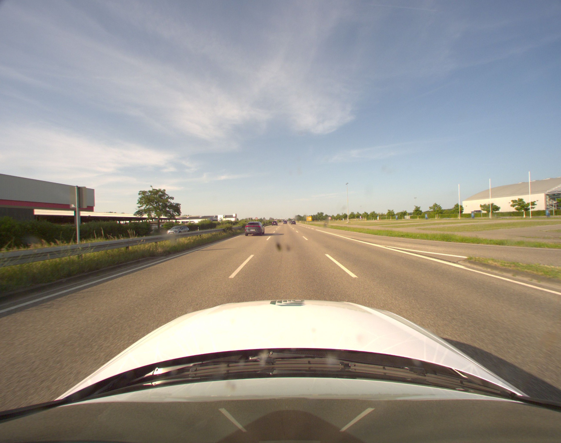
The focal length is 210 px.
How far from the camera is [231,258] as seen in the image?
8.85 meters

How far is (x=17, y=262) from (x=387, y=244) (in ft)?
49.5

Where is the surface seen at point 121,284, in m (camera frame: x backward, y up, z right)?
(-5.21, -1.57, -4.05)

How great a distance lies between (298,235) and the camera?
2324cm

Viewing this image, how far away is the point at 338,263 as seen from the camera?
24.7 feet

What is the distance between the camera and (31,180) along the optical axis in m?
31.7

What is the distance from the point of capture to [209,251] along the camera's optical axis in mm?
10932

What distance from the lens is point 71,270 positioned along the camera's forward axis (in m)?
5.58

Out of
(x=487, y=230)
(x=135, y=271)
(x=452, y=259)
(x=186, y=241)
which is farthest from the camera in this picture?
(x=487, y=230)

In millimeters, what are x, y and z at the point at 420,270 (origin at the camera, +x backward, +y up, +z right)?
(-6296, -1476, 4094)

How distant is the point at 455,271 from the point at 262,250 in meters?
7.92

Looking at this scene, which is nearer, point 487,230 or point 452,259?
point 452,259

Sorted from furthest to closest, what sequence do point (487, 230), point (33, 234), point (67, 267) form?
1. point (487, 230)
2. point (33, 234)
3. point (67, 267)

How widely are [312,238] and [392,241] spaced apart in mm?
6621

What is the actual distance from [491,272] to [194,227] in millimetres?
69651

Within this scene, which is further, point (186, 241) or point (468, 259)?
point (186, 241)

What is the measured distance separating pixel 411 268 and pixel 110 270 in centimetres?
939

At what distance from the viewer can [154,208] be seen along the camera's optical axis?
48.0m

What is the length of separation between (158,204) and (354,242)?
4708 centimetres

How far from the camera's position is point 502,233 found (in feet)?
85.2

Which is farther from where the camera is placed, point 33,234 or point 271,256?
point 33,234

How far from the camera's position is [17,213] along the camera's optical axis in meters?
30.0

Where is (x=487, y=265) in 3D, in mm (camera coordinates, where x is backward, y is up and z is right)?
(-6350, -1339, 6139)
